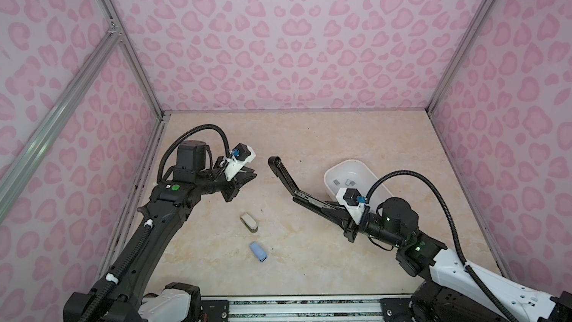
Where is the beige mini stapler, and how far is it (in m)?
(246, 218), 0.896 m
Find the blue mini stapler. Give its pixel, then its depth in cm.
(261, 254), 82.1 cm
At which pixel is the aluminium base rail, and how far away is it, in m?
(271, 317), 0.759 m
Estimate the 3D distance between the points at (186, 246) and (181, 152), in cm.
41.3
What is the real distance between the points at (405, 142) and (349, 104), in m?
0.280
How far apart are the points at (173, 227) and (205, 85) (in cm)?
75.1
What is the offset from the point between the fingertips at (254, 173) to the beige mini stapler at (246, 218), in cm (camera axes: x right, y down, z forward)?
-3.7, 15.8, 12.0
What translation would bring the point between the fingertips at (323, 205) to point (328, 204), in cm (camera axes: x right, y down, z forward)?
1.4, -0.6, -1.0
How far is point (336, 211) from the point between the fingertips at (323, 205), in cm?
5.3
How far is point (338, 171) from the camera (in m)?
0.971
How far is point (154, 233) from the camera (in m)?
0.489
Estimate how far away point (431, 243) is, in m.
0.609
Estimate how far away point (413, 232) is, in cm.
60.7
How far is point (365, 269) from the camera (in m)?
0.826
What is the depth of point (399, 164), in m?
1.053
